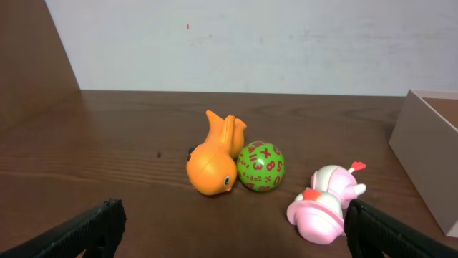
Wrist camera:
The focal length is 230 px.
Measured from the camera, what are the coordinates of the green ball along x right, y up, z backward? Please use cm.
(3.7, -3.9, -29.6)

